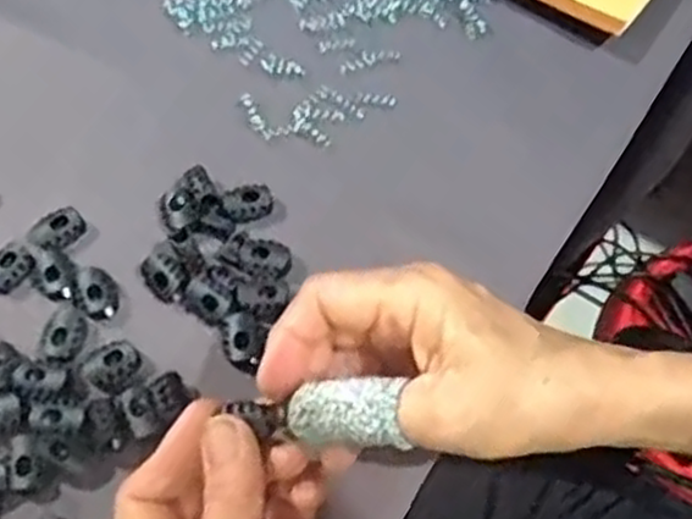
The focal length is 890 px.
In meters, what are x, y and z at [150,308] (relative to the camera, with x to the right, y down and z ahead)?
(-0.084, 0.021, 0.396)

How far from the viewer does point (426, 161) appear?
0.42 metres

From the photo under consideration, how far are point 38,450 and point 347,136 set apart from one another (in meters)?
0.19

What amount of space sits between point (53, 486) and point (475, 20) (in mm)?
290

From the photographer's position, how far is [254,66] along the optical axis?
17.43 inches

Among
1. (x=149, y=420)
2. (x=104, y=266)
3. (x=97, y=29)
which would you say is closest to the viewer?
(x=149, y=420)

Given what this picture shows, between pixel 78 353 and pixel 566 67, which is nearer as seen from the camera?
pixel 78 353

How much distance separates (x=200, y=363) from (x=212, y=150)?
0.338 ft

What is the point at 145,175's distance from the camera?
1.386ft

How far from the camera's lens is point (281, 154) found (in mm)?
422

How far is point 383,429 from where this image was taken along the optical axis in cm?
29.7

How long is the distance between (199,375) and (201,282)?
0.04 meters

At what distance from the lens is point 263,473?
1.006 ft

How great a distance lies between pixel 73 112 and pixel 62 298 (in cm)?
9.9

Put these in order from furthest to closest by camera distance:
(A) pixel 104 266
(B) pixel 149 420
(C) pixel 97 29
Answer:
(C) pixel 97 29 > (A) pixel 104 266 > (B) pixel 149 420

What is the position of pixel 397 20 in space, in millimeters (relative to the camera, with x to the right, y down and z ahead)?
(27, -123, 452)

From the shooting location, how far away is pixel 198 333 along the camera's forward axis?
1.284ft

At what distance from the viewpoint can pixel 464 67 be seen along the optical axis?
435mm

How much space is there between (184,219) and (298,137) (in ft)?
0.22

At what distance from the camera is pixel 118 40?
0.45 metres

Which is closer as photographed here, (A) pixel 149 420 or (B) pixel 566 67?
(A) pixel 149 420

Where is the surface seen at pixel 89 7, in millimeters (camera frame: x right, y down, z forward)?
(-130, -129, 462)
